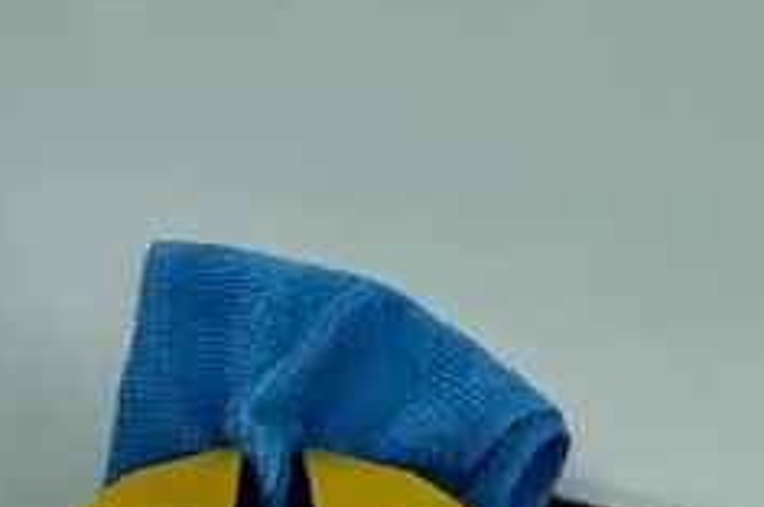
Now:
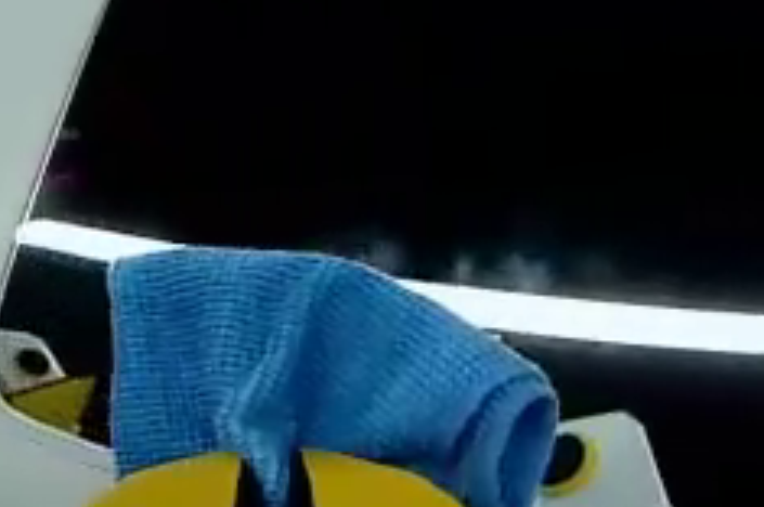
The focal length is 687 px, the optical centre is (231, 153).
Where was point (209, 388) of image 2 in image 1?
moved
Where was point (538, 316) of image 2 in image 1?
out of view
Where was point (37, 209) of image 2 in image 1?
out of view
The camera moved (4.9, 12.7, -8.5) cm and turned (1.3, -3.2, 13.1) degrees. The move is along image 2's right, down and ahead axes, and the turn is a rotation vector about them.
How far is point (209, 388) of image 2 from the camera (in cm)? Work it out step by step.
Same point in image 1: it moved, so can't triangulate
Estimated depth: about 11.8 cm
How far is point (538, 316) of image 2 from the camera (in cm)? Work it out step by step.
Same point in image 1: out of view, so can't triangulate
Estimated depth: about 12.3 cm
